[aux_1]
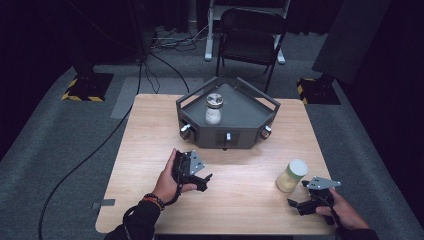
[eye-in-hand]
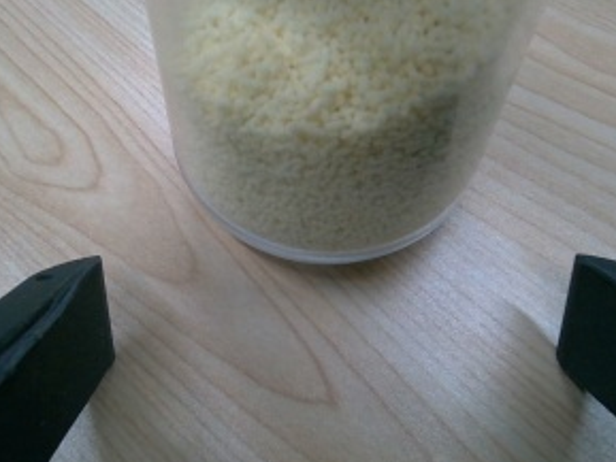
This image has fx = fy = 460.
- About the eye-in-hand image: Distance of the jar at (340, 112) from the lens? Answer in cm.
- roughly 8.9 centimeters
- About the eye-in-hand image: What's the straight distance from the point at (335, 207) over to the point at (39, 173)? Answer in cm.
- roughly 11.1 centimeters
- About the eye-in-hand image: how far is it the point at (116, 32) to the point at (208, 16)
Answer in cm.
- roughly 13.2 centimeters
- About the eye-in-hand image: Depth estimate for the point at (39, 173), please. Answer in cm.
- roughly 15.6 centimeters
